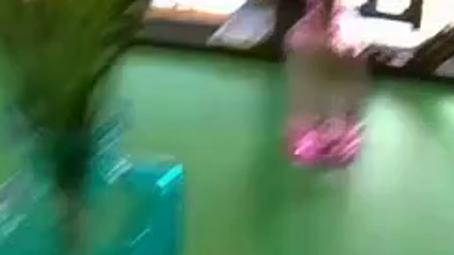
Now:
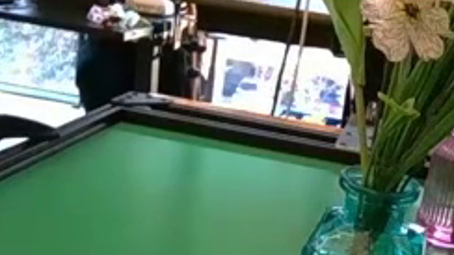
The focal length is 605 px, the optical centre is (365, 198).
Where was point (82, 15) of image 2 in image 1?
out of view
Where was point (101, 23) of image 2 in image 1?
out of view
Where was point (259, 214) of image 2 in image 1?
hidden
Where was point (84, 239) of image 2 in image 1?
out of view
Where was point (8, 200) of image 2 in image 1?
out of view
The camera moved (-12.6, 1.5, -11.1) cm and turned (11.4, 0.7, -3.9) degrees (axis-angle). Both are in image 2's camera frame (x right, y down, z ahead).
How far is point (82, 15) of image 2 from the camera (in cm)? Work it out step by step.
Same point in image 1: out of view, so can't triangulate
Depth by eye ≈ 231.0 cm
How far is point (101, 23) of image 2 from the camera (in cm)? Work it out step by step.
Same point in image 1: out of view, so can't triangulate
Depth by eye ≈ 222.1 cm
